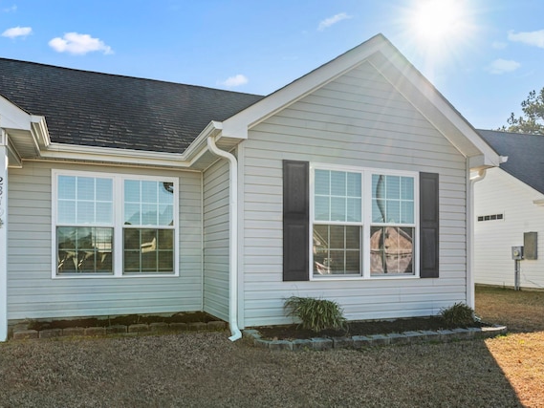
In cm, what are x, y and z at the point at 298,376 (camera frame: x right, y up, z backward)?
(26, -166, -419)

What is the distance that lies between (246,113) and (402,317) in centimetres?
398

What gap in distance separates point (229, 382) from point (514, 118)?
4064 cm

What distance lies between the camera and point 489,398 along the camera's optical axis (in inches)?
146

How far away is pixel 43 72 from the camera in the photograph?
366 inches

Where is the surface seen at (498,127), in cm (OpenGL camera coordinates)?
(2018, 681, -3902)

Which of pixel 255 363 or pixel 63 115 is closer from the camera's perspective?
pixel 255 363

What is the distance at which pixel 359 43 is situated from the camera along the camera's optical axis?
647cm

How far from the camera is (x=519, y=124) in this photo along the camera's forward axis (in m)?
37.0

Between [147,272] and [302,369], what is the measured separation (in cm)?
363

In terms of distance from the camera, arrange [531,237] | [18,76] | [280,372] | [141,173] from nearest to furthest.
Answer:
[280,372] → [141,173] → [18,76] → [531,237]

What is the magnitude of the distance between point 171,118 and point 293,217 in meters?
3.84

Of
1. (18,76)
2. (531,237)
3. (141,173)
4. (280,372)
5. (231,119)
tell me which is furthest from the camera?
(531,237)

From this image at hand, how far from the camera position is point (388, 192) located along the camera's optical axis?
6858 millimetres

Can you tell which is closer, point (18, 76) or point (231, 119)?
point (231, 119)

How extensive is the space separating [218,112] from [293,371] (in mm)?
6622

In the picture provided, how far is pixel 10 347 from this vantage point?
489 centimetres

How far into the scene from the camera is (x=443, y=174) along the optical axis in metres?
7.26

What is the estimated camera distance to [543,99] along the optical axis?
3553cm

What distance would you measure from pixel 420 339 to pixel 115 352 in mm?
3783

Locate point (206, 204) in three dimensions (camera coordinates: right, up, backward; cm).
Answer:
(-108, 0, -722)

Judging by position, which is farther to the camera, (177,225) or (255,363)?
(177,225)

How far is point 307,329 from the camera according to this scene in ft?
19.0
